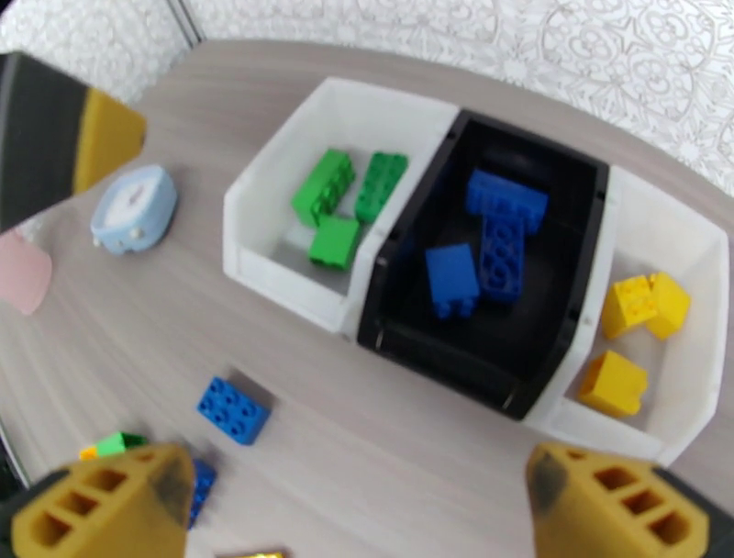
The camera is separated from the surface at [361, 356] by 27.5 centimeters.
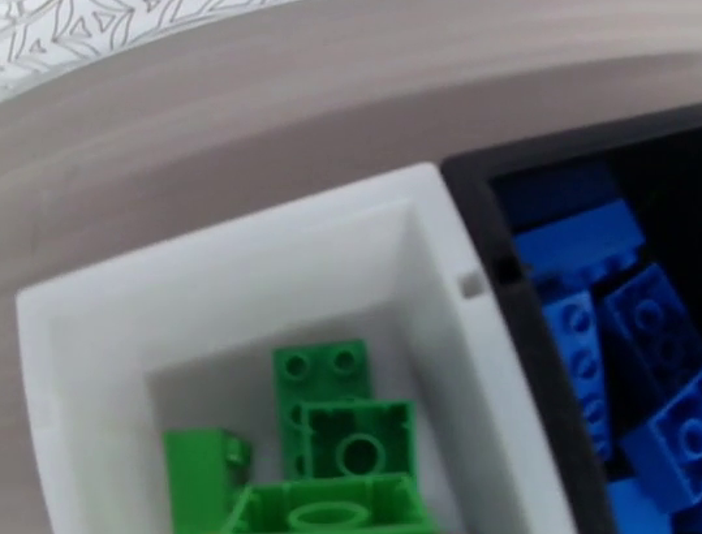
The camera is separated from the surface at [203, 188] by 22.8 centimeters.
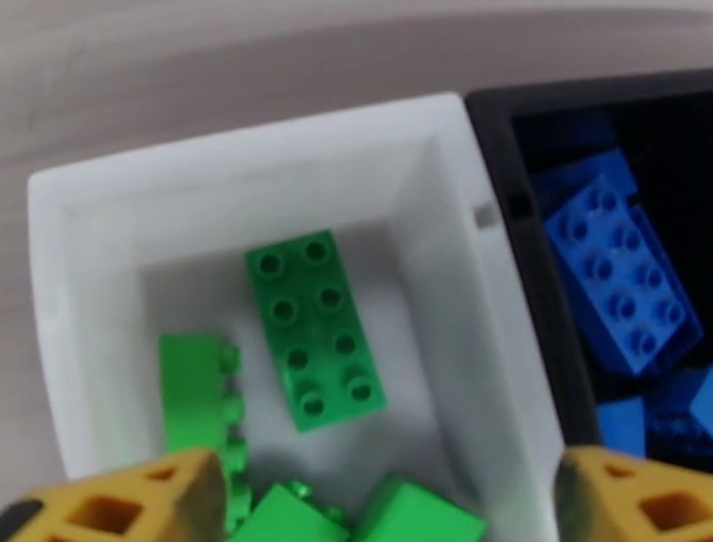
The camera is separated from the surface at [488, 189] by 13.8 centimeters.
